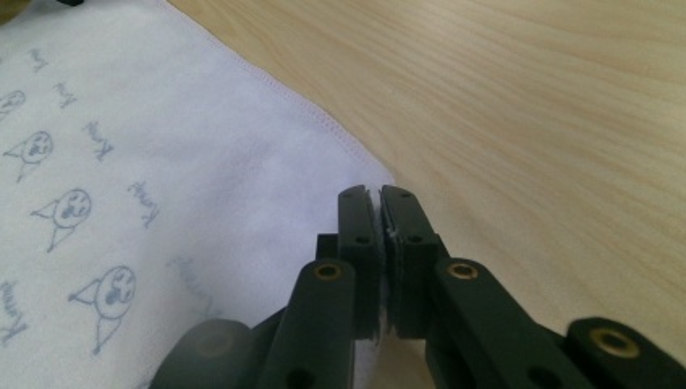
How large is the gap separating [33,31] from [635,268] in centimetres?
36.4

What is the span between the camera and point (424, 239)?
7.9 cm

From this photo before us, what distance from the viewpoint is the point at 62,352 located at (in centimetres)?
12.6

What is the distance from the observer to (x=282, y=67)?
0.189m

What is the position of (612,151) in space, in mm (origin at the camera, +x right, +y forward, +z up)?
(100, 130, 16)

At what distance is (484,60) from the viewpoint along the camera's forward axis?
16.2 cm

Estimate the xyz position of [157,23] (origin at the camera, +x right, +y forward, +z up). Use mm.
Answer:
(-119, 225, 110)

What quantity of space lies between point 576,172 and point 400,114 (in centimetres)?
7.3

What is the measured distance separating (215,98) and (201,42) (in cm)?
4.8

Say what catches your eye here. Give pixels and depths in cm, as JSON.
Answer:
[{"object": "cloth", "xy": [162, 187], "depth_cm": 16.7}]

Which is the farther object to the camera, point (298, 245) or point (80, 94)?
point (80, 94)

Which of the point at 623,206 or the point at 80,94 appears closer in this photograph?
the point at 623,206

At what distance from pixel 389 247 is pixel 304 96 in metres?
0.112

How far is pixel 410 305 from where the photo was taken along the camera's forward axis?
80 millimetres

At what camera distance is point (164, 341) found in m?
0.118

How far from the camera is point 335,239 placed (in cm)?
9.0

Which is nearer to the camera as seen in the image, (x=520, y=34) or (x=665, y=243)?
(x=665, y=243)

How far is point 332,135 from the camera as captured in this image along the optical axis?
16.4 cm
